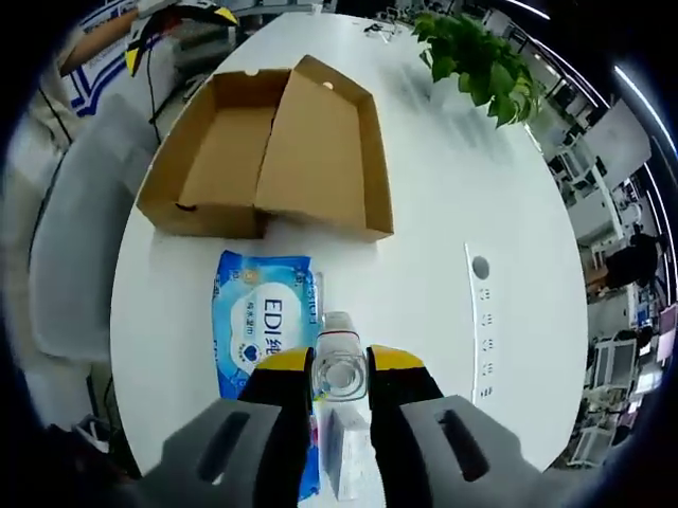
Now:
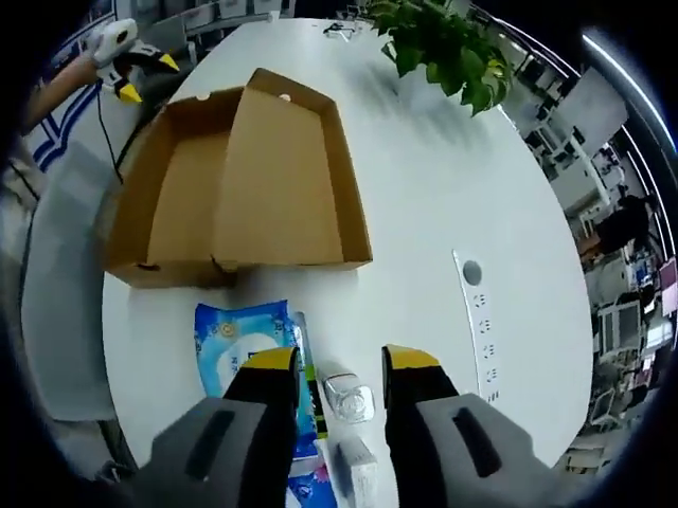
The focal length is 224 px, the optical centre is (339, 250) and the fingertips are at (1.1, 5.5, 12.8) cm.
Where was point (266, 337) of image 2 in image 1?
[286, 287]
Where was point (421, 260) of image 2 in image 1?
[435, 246]
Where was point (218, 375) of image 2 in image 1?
[231, 320]
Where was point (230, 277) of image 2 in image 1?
[261, 230]
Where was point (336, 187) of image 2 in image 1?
[366, 168]
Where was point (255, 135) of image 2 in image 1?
[300, 113]
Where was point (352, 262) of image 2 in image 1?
[375, 230]
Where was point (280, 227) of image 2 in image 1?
[316, 190]
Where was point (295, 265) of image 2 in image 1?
[326, 221]
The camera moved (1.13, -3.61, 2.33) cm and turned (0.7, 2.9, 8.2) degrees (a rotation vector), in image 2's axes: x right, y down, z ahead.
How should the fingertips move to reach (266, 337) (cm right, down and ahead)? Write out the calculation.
Match in image 1: (286, 287)
Lens distortion: too large to triangulate
Estimated depth: about 19.8 cm
Right of the camera: about -7.2 cm
Down from the camera: about 8.5 cm
From the fingertips = (right, down, depth) - fingertips = (-7.2, 8.5, 19.8) - (1.1, 5.5, 12.8) = (-8.3, 3.0, 7.0) cm
Between the fingers? no
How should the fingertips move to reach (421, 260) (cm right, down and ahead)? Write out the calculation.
Match in image 1: (435, 246)
Lens distortion: too large to triangulate
Estimated depth: about 29.8 cm
Right of the camera: about 11.3 cm
Down from the camera: about 1.5 cm
From the fingertips = (right, down, depth) - fingertips = (11.3, 1.5, 29.8) - (1.1, 5.5, 12.8) = (10.2, -4.0, 17.0) cm
Between the fingers? no
